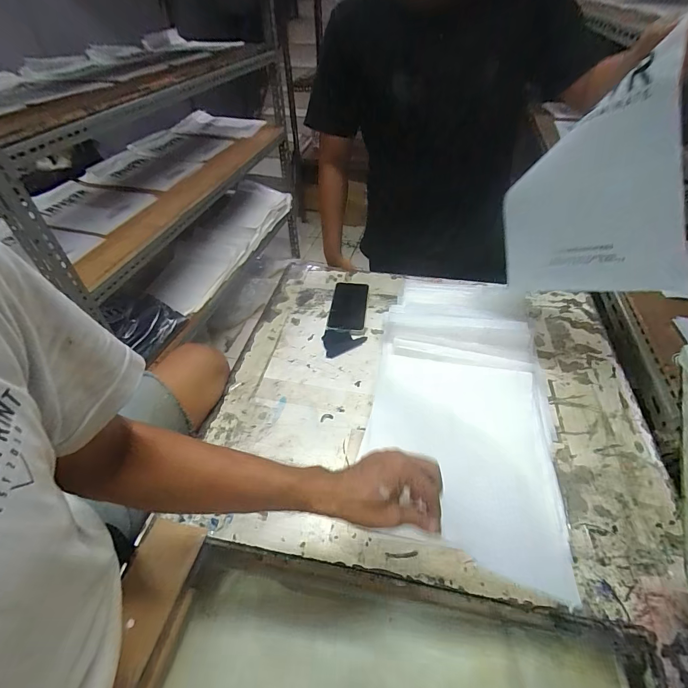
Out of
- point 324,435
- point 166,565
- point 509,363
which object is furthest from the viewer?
point 509,363

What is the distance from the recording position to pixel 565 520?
482mm

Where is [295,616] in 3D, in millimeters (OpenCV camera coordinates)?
(-59, 328, 443)

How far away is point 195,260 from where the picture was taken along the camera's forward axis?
1.437m

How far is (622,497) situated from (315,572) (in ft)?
1.397

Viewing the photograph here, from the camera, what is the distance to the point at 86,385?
284mm

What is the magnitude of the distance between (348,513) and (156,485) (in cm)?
18.7

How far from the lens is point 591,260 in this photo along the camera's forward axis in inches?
21.35

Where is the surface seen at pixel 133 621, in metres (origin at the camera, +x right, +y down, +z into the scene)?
(-0.238, 0.313, 0.415)

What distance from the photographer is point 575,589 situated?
1.409 feet

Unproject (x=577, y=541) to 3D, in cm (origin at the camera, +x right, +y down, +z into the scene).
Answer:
(29.6, 25.0, 46.7)

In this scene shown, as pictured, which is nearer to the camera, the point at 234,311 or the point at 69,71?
the point at 69,71

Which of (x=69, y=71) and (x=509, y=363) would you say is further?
(x=69, y=71)

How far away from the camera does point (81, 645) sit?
26.6 centimetres

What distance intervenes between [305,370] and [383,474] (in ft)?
1.104

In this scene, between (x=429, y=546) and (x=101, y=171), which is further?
(x=101, y=171)

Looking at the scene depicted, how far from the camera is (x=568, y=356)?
69.0 centimetres

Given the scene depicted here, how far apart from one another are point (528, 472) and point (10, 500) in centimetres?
53.6

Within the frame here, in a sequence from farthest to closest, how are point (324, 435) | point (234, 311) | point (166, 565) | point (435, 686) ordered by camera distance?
point (234, 311) > point (324, 435) > point (166, 565) > point (435, 686)

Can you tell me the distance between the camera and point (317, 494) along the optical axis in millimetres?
361

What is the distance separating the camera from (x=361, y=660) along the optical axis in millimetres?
417

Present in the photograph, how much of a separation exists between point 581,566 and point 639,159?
0.505 m

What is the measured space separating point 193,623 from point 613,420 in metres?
0.660
